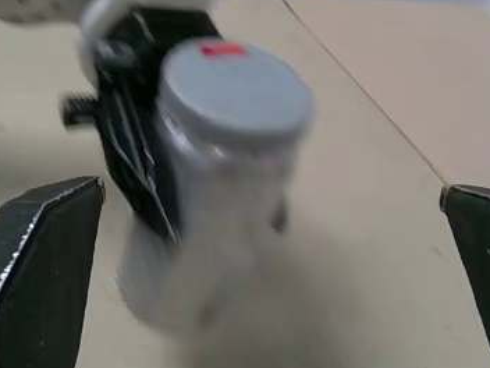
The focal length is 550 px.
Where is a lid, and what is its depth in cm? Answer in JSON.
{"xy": [227, 91], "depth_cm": 17.5}
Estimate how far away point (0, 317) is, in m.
0.060
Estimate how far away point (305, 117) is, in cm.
17.4
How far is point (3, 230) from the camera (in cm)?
7.2
